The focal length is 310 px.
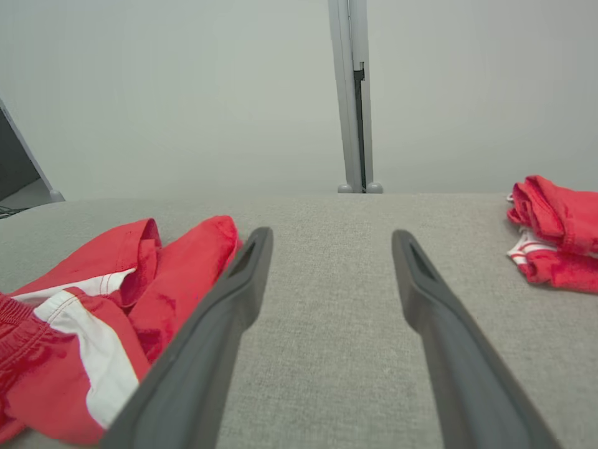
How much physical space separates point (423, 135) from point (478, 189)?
6.78 inches

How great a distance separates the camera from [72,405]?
0.188 m

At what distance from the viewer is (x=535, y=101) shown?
497mm

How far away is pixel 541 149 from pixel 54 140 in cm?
123.6

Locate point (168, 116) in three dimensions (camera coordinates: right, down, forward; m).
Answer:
(-0.310, -0.259, 0.760)

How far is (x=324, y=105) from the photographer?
62.6cm

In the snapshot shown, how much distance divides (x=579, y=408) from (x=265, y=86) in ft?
2.201

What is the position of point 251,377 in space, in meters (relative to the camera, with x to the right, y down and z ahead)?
(-0.031, 0.099, 0.202)

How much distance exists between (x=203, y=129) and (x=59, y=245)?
0.425m

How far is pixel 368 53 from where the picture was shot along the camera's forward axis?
21.74 inches

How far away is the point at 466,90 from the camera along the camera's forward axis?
52.7 centimetres

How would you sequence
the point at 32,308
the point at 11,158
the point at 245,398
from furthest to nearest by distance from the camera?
the point at 11,158, the point at 32,308, the point at 245,398

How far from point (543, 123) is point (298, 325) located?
0.600 m

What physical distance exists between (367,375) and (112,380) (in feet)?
0.502

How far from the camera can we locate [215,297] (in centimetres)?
8.1

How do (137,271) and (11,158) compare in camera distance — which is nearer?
(137,271)

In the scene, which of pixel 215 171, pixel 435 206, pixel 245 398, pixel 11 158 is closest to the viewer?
pixel 245 398

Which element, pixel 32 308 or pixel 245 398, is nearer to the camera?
pixel 245 398

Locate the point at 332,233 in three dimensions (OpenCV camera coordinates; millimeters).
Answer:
(36, 9, 326)

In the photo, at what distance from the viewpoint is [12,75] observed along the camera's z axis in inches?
33.00

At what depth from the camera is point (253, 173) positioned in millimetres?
773

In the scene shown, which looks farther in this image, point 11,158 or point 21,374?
point 11,158

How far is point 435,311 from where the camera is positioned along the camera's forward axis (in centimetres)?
7.1
